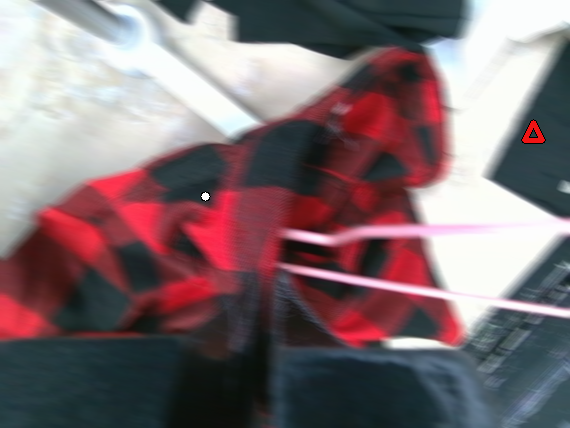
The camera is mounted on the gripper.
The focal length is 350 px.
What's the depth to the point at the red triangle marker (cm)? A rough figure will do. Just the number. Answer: 34
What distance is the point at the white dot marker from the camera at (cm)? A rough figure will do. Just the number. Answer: 20
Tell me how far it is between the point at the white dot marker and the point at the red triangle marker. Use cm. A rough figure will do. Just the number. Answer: 33
